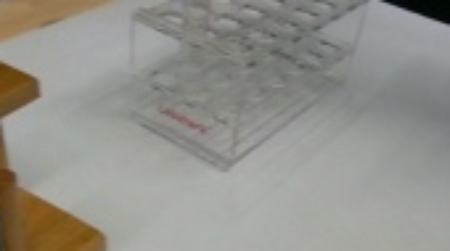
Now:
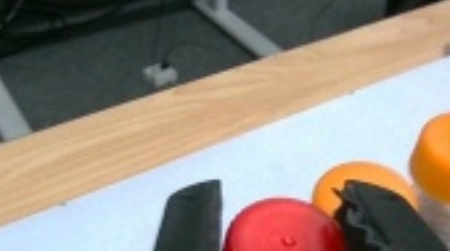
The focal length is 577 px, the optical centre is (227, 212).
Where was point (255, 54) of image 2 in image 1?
out of view
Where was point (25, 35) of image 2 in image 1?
out of view
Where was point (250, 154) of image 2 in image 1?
out of view
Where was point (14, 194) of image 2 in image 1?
out of view
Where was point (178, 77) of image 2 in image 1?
out of view
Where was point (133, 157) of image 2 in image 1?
out of view
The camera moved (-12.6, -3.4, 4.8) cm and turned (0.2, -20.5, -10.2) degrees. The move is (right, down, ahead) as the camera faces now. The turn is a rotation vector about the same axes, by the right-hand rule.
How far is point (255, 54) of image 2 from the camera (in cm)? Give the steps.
Match in image 1: out of view, so can't triangulate
Depth ≈ 166.9 cm
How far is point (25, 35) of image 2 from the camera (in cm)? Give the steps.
Match in image 1: out of view, so can't triangulate
Depth ≈ 176.8 cm
